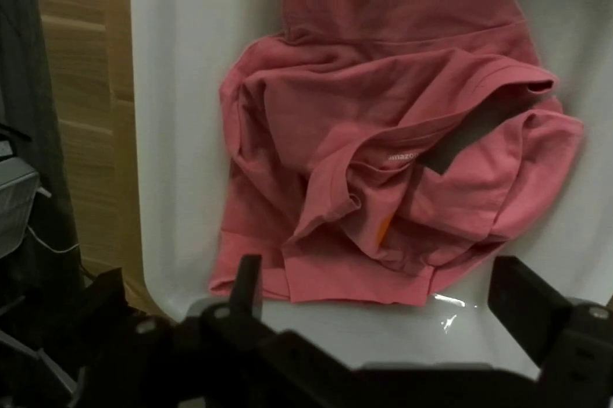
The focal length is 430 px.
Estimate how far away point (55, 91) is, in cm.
71.5
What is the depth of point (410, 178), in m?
0.286
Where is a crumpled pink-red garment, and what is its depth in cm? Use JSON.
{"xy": [330, 116], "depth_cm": 28.6}
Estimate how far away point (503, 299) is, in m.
0.149
